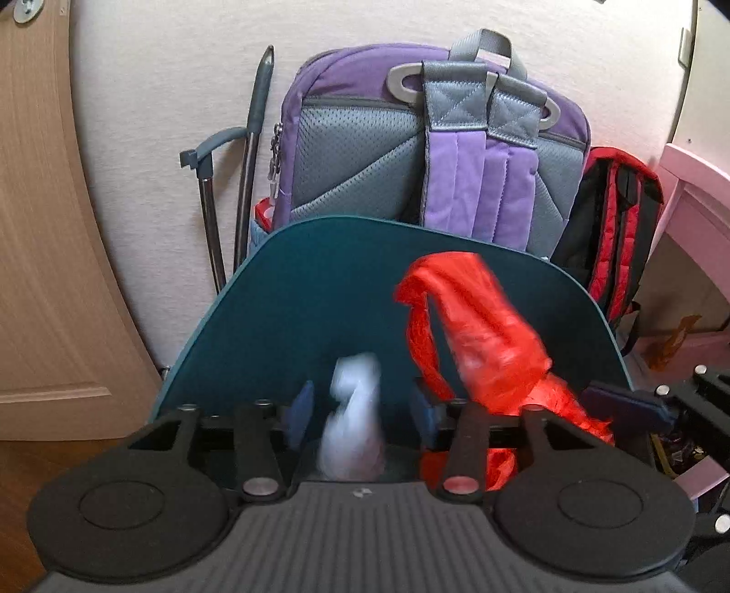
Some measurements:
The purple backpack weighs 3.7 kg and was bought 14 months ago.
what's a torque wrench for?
It tightens a nut or bolt to a set torque.

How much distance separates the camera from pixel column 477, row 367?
From where the picture was taken, pixel column 477, row 367 is about 12.0 cm away.

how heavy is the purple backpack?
The purple backpack weighs 3.7 kg.

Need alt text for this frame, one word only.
Backpacks

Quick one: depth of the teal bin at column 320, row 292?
The teal bin at column 320, row 292 is at a depth of 25.7 cm.

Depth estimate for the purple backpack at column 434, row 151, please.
The z-distance from the camera to the purple backpack at column 434, row 151 is 22.1 cm.

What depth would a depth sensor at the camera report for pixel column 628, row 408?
The camera is separated from pixel column 628, row 408 by 12.3 cm.

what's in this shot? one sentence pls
A black gripper is in front of a dark teal container with a crumpled red plastic bag and a blurry whitish item, with a purple and grey backpack and a red and black one behind it.

